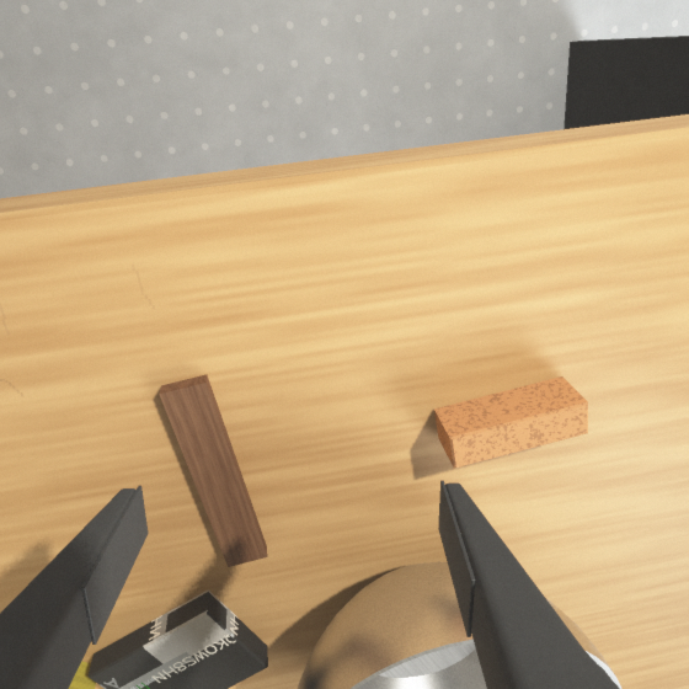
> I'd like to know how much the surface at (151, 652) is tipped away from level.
1°
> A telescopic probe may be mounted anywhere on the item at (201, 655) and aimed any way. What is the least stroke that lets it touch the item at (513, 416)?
4.6 inches
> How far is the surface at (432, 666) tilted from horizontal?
1°
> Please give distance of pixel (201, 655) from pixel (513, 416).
6.6 inches
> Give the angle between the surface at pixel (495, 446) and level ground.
0°
